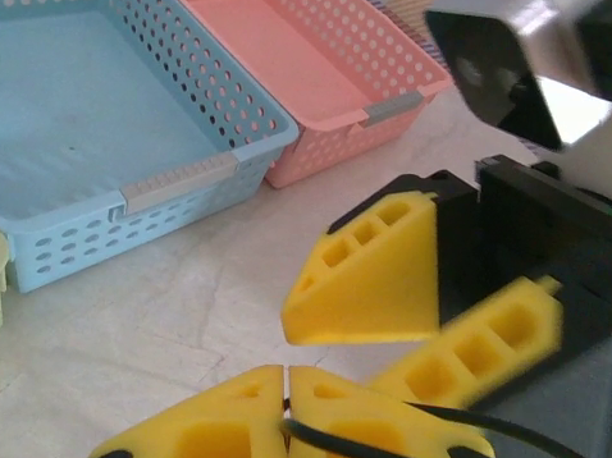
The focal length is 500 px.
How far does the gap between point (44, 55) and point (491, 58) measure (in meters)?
0.424

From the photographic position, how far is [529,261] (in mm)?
158

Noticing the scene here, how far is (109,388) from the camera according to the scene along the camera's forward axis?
291mm

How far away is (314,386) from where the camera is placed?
0.270ft

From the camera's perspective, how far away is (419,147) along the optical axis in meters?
0.544

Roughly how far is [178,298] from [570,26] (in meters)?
0.288

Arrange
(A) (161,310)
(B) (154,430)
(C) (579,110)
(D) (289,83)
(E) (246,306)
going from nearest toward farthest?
(B) (154,430) → (C) (579,110) → (A) (161,310) → (E) (246,306) → (D) (289,83)

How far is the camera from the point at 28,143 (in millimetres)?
365

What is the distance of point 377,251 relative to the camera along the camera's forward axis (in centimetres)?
16.4

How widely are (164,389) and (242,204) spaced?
0.162 m

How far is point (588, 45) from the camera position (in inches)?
4.22

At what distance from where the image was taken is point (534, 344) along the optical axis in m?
0.114

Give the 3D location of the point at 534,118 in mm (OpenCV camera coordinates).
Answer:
(57, -28, 126)

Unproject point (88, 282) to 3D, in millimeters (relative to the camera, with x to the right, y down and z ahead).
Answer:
(-142, 35, 324)

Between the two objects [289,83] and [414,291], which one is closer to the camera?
[414,291]

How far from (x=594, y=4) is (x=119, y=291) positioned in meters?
0.302

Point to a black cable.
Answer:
(323, 440)

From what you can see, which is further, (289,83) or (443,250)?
(289,83)
